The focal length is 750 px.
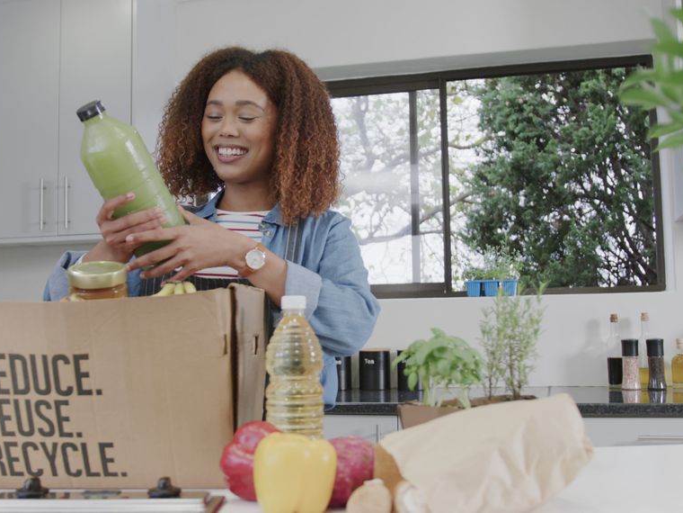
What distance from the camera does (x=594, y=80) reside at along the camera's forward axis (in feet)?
10.5

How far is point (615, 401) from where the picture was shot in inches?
93.0

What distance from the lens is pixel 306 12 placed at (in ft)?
10.7

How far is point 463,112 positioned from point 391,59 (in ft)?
1.28

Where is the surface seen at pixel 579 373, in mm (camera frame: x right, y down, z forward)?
(924, 453, 2943)

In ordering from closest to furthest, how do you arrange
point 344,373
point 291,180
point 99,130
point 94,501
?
point 94,501
point 99,130
point 291,180
point 344,373

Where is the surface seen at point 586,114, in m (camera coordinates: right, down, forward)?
(1.04, -0.60, 3.21)

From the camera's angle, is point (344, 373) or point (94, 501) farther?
point (344, 373)

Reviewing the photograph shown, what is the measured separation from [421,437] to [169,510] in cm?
24

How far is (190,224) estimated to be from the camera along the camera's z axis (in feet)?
3.53

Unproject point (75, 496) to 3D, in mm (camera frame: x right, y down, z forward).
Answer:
(-258, 232, 725)

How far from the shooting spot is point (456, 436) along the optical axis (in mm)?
631

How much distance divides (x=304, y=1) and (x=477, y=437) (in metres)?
2.95

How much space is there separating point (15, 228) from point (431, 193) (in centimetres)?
177

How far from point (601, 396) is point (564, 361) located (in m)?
0.42

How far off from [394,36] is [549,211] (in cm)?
99

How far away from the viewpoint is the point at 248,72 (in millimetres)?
1425

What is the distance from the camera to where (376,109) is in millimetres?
3341

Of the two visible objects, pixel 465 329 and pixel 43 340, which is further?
pixel 465 329

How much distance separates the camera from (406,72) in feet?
10.8

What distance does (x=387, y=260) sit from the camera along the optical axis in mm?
3261

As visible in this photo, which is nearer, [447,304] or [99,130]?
[99,130]

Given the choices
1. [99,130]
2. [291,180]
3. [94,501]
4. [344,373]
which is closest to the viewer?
[94,501]
